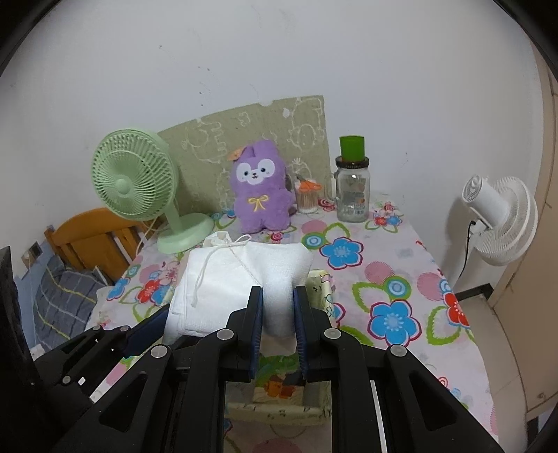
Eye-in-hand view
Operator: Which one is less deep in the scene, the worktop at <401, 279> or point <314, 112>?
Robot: worktop at <401, 279>
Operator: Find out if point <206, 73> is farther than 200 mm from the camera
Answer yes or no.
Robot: yes
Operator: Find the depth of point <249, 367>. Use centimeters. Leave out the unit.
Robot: 6.5
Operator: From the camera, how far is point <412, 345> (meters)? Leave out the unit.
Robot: 0.215
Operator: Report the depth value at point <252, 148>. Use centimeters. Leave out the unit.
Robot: 49.5
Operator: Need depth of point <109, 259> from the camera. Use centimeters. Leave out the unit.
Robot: 75.5
